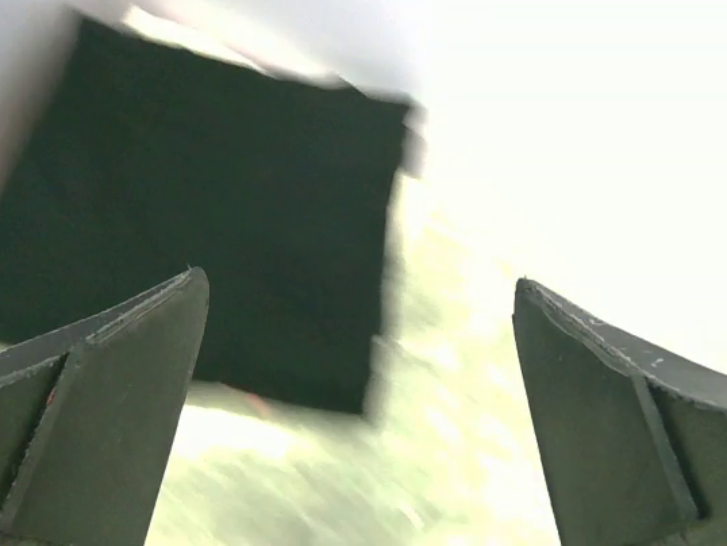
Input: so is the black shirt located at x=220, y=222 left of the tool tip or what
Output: Yep
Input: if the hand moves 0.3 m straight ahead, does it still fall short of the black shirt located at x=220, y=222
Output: Nope
